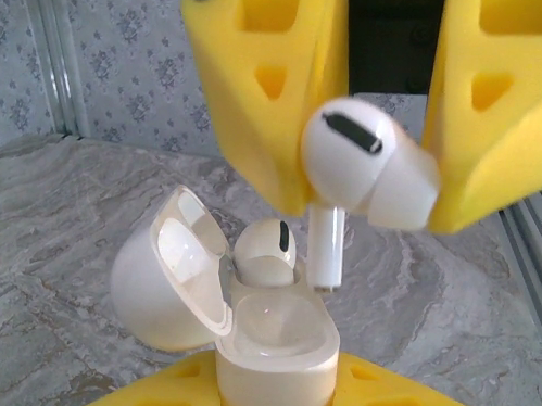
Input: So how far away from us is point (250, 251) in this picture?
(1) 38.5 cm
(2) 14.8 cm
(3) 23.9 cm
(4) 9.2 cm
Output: (4)
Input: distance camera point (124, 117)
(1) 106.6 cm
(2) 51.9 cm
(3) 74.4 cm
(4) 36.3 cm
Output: (3)
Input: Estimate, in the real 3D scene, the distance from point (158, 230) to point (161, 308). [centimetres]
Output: 1.2 cm
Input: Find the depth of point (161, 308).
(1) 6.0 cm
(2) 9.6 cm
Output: (1)
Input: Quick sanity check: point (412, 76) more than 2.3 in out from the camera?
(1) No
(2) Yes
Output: (2)
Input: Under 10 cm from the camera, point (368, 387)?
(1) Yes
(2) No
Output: (1)
